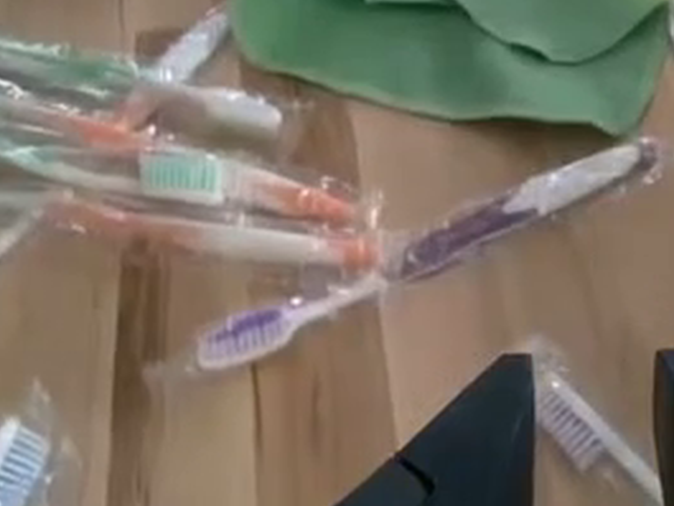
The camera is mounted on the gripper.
1. Which of the surface at (212, 41) and the surface at (372, 235) is at the front, depth-wise? Return JSON.
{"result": "surface at (372, 235)"}
2. Nearer to camera: the surface at (649, 207), or the surface at (647, 21)? Return JSON.
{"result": "surface at (649, 207)"}
3. What's the camera depth reading for the surface at (192, 280), in cm? Return JSON.
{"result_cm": 30.4}
4. Length of the straight line joining the surface at (222, 354) and the surface at (212, 41), in cm? Return JSON.
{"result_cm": 15.1}
5. i need the depth for the surface at (349, 268)
Measure in cm. Return JSON.
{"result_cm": 29.3}
6. Camera-to-surface at (222, 354) range, in cm? Return JSON.
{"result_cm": 28.0}
7. The surface at (192, 280) to the surface at (349, 268), how far, in cm? Return JSON.
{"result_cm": 5.5}
